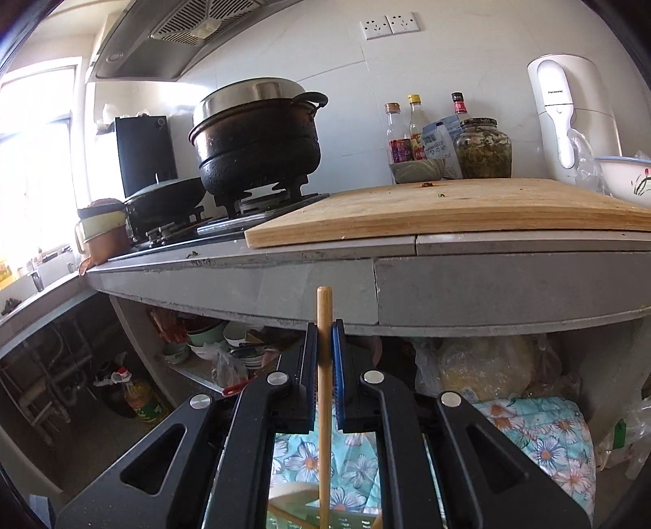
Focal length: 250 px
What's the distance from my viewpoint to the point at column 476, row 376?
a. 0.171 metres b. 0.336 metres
b
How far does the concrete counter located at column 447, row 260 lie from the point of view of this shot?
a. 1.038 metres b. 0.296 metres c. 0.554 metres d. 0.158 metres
d
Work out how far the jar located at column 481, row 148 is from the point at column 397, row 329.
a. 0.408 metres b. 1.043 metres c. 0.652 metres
a
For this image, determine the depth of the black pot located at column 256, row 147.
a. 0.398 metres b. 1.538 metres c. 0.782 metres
a
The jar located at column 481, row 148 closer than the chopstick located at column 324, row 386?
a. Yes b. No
b
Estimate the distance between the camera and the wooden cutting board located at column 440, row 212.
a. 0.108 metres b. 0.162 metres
b
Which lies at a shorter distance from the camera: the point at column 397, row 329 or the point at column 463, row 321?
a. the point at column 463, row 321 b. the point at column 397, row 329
a
